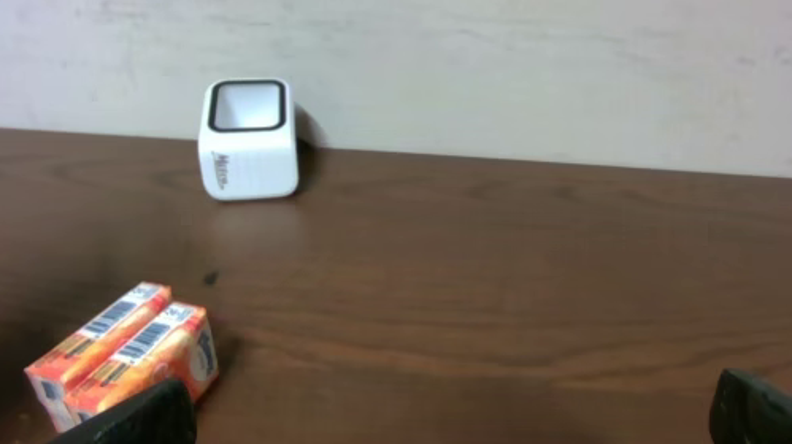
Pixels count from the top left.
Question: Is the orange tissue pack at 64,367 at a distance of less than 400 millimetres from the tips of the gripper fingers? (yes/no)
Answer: yes

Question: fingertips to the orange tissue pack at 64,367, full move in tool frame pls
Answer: left 182 millimetres / down 89 millimetres / forward 123 millimetres

